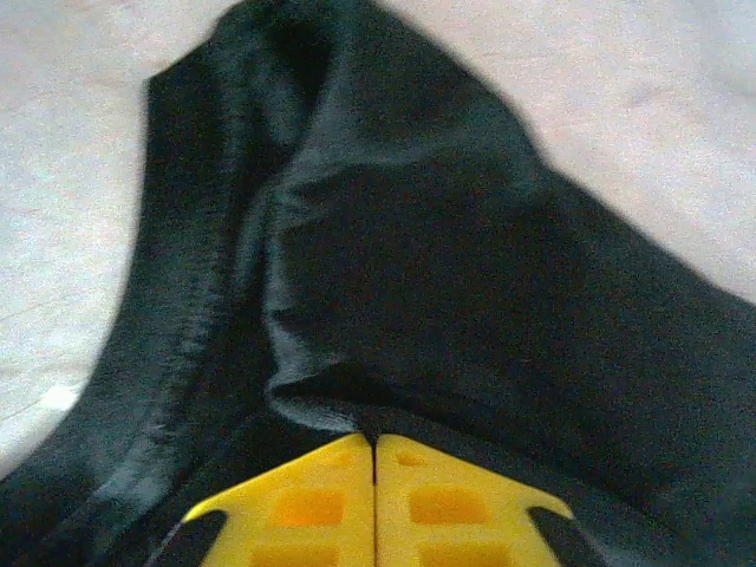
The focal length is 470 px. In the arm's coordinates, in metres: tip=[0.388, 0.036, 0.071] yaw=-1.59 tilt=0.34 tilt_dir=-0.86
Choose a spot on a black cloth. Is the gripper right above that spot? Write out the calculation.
Black cloth: at (473, 271)
Where the gripper would land: (344, 394)
Gap right in the picture ≈ 0.040 m
Gap up in the picture ≈ 0.029 m
Picture right, in the arm's axes = (cos(yaw), sin(yaw)) = (cos(-1.59), sin(-1.59)) = (-0.019, -1.000)
Picture up, in the arm's axes = (-sin(yaw), cos(yaw)) = (1.000, -0.019)
Move = gap right × picture right + gap up × picture up = 0.040 × (-0.019, -1.000) + 0.029 × (1.000, -0.019) = (0.028, -0.041) m
Goal = tip + move = (0.388, 0.036) + (0.028, -0.041) = (0.416, -0.005) m
Length of the move = √(0.028² + (-0.041)²) = 0.050 m
Lined up (within 0.02 m)? 0.050 ≥ 0.02, so no
